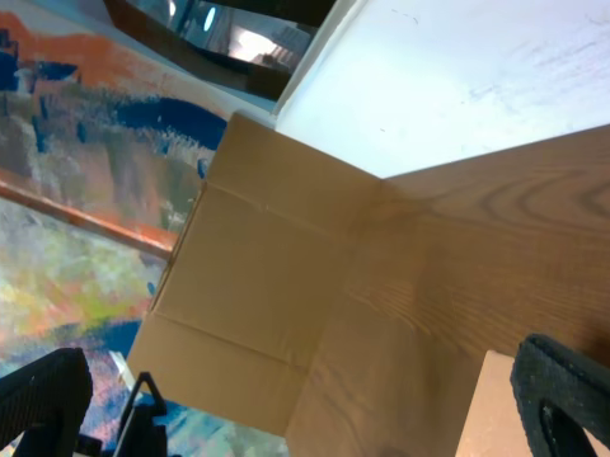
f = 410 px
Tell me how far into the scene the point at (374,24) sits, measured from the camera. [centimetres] 53.0 centimetres.
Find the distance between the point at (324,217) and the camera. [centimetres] 121.6 centimetres.
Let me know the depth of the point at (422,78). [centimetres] 60.9 centimetres.
